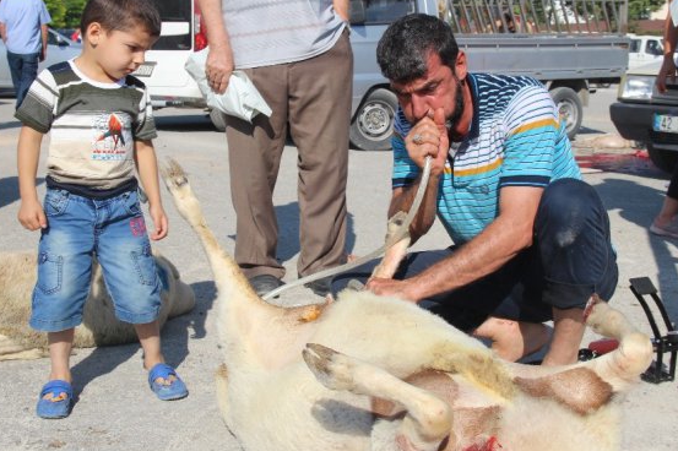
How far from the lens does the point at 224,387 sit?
134 inches

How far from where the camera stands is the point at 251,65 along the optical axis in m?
5.39

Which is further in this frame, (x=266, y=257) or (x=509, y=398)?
(x=266, y=257)

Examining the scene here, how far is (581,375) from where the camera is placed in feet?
8.49

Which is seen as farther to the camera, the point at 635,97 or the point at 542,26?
the point at 542,26

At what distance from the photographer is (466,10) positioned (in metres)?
11.9

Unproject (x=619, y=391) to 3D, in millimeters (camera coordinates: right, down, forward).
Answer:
(778, 461, 2565)

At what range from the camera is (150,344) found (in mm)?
4091

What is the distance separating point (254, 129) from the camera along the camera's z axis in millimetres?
5415

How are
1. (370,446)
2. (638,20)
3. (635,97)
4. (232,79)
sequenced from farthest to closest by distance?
(638,20), (635,97), (232,79), (370,446)

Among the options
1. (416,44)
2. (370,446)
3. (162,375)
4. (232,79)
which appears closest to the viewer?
(370,446)

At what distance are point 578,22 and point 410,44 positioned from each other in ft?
35.8

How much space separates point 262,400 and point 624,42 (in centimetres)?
1187

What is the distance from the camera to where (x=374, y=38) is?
11025 mm

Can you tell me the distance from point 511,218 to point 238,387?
1170mm

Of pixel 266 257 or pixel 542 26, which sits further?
pixel 542 26

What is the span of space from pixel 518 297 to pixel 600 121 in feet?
45.2

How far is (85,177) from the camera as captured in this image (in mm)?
3925

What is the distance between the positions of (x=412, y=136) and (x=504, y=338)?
3.44 ft

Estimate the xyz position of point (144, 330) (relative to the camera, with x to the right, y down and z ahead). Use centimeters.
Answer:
(-85, 46, 408)

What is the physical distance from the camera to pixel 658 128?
9.09m

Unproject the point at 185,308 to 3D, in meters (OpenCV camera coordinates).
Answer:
(-0.82, 0.45, 5.03)

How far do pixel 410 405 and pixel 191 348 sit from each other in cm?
242
